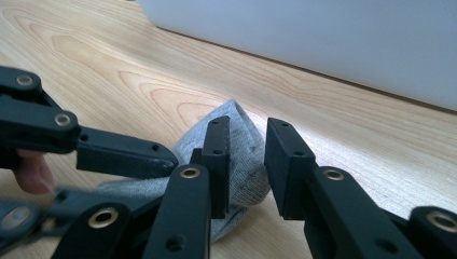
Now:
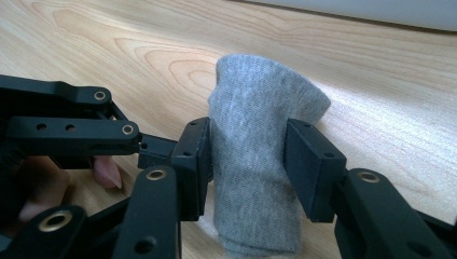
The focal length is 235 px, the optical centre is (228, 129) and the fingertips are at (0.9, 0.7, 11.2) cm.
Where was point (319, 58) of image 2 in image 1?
[337, 120]
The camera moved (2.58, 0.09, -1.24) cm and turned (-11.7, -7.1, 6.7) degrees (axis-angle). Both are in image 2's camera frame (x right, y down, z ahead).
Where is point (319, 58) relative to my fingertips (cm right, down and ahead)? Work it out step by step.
Match in image 1: (337, 120)
Lens distortion: small
Corrected for the turn = (337, 120) rotated by (11.7, 7.1, -6.7) degrees = (375, 52)
Disparity in x = 375 - 319 = 56 px
Pixels from centre = 375 - 228 = 147 px
Depth = (focal length * move right - pixels from centre * move ahead) / disparity = (235 * 2.58 - 147 * (-1.24)) / 56 = (606.3 - (-182.28)) / 56 = 788.58 / 56 = 14.1 cm
Right of the camera = (x - centre x) * depth / focal length = (319 - 228) * 14.1 / 235 = 5.5 cm
Down from the camera = (y - centre y) * depth / focal length = (58 - 129) * 14.1 / 235 = -4.3 cm
Offset = (right, down, depth) - fingertips = (5.5, -4.3, 14.1) - (0.9, 0.7, 11.2) = (4.6, -5.0, 2.9) cm
Between the fingers? no
